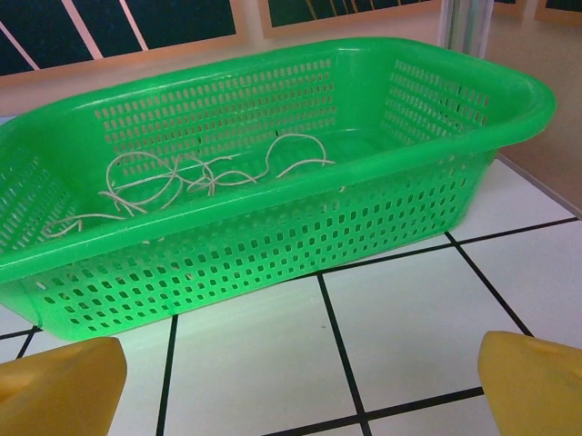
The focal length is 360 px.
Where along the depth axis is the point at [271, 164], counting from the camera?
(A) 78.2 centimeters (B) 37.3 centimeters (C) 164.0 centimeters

(B) 37.3 centimeters

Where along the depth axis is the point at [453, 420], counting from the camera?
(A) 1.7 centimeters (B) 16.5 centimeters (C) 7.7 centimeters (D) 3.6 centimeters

(B) 16.5 centimeters

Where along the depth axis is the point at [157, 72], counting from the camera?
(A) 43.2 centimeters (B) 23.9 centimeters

(A) 43.2 centimeters

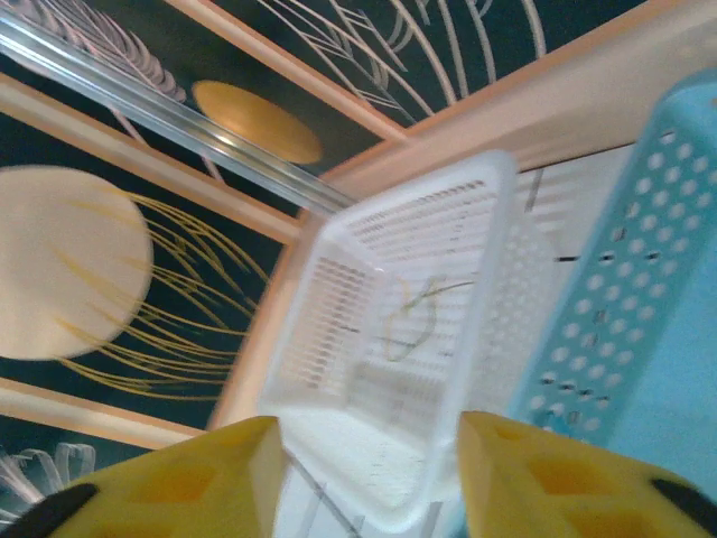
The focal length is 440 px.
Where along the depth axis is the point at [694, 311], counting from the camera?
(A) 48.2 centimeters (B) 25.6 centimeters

(B) 25.6 centimeters

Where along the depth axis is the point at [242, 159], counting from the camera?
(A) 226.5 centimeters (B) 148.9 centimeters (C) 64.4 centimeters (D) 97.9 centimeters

(C) 64.4 centimeters

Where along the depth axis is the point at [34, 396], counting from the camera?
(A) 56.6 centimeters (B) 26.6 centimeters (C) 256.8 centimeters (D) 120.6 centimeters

(A) 56.6 centimeters

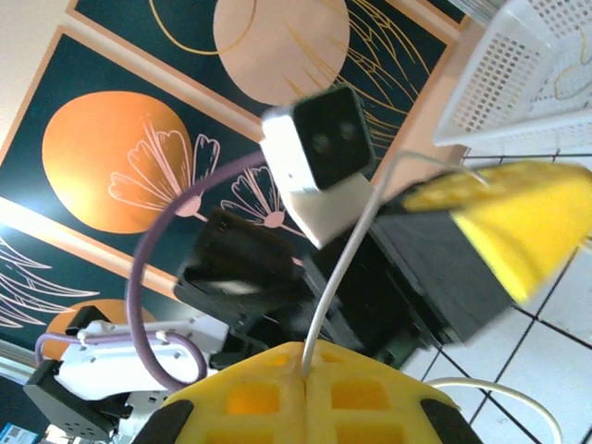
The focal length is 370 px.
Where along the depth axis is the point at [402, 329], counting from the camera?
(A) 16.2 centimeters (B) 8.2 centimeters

(A) 16.2 centimeters

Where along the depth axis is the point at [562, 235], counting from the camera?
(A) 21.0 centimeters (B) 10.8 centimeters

(B) 10.8 centimeters

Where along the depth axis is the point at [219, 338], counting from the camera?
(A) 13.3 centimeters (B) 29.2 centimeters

(B) 29.2 centimeters

